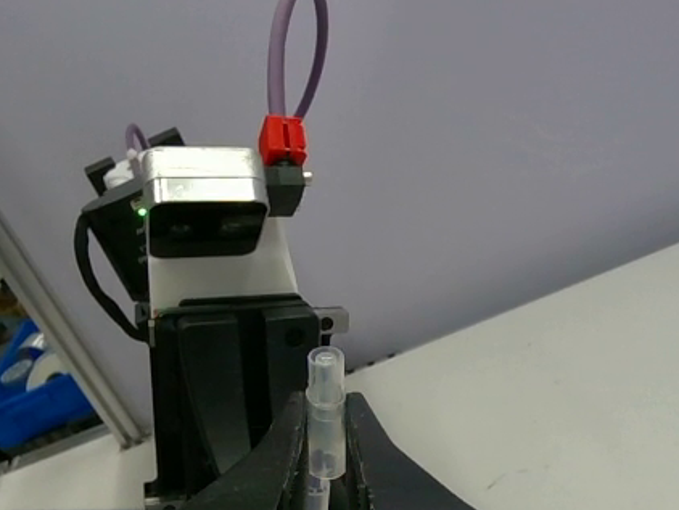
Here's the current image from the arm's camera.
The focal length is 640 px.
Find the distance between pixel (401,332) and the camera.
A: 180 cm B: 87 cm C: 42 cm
B
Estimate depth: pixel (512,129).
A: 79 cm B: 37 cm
A
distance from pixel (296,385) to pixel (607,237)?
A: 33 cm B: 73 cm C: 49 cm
B
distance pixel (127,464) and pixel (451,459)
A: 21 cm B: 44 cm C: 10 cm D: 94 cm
B
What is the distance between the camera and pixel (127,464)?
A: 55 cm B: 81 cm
B
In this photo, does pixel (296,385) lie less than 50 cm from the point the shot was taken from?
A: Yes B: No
A
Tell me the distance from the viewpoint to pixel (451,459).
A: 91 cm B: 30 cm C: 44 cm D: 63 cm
D
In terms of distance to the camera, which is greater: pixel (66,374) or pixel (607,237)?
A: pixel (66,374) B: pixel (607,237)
A
